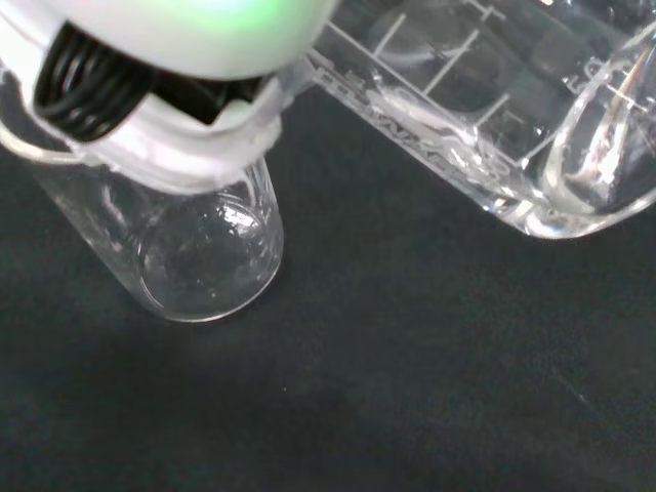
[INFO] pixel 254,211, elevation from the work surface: 3.8 cm
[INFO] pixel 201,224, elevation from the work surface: 4.7 cm
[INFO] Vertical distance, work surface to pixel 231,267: 1.9 cm
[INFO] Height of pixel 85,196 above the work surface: 7.7 cm
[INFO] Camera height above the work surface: 20.5 cm
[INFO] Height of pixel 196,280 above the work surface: 1.9 cm
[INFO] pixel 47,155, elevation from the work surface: 9.1 cm
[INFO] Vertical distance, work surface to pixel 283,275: 0.0 cm
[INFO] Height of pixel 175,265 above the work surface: 3.1 cm
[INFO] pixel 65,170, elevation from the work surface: 8.7 cm
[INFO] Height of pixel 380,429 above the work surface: 0.0 cm
